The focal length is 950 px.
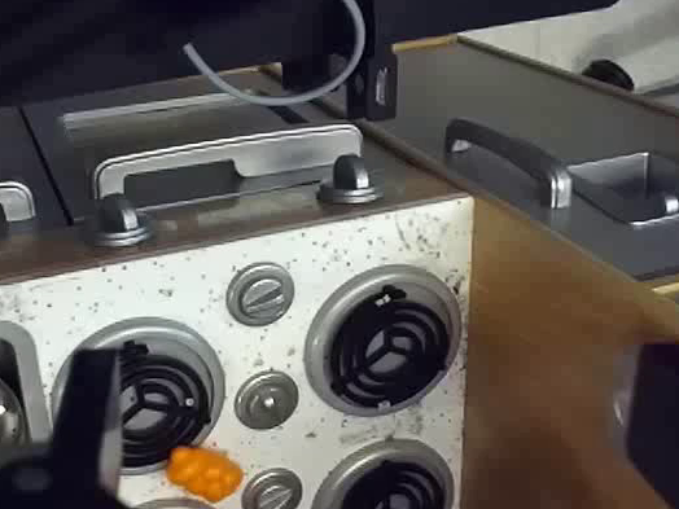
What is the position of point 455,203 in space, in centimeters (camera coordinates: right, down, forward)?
(8.9, -3.9, 76.3)

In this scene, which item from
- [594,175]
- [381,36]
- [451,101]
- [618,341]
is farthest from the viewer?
[451,101]

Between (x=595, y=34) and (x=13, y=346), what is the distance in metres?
1.00

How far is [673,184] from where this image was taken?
855 millimetres

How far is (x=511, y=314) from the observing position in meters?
0.76

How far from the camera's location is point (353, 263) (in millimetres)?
733

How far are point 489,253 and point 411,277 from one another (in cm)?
6.5

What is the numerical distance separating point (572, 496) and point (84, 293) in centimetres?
39.4

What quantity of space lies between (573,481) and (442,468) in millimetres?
143

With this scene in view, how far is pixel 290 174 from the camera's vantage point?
2.737 feet

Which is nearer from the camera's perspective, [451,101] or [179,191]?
[179,191]

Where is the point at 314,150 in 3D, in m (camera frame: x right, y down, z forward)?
(-0.024, -0.091, 0.842)

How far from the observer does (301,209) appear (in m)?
0.76

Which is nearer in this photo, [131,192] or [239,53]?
[239,53]

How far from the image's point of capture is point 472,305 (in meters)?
0.80

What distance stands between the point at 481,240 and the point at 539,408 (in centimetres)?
13.8

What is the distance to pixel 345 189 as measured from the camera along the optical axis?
76.9 cm

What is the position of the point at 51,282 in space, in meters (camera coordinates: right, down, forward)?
(-0.203, 0.020, 0.651)

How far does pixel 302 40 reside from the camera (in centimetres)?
53.4

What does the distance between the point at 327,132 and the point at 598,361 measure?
30.8cm

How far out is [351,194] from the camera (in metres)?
0.77

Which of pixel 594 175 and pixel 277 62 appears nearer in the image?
pixel 277 62

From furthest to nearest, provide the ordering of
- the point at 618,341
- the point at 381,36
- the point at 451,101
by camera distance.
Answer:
the point at 451,101
the point at 618,341
the point at 381,36
